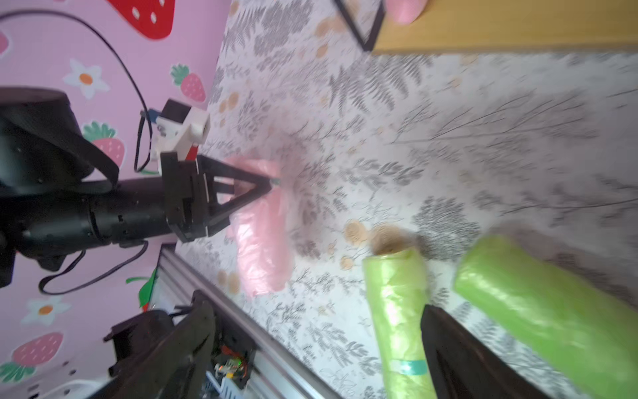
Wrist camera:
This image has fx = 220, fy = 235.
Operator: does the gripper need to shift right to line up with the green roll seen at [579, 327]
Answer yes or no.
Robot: Yes
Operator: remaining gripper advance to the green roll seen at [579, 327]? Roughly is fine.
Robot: Approximately 3 centimetres
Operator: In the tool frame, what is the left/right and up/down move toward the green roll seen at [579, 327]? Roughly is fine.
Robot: 16 centimetres to the right, then 4 centimetres down
